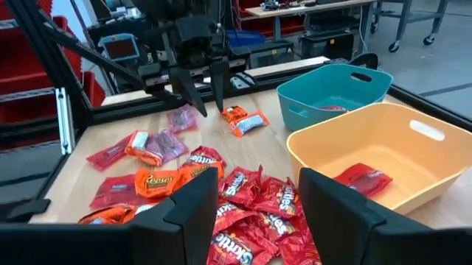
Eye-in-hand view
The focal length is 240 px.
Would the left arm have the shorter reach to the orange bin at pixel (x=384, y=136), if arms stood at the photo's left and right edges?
no
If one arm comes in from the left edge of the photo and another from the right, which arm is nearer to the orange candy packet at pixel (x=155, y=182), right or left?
left
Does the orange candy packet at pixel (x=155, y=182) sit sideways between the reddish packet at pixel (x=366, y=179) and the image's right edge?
no
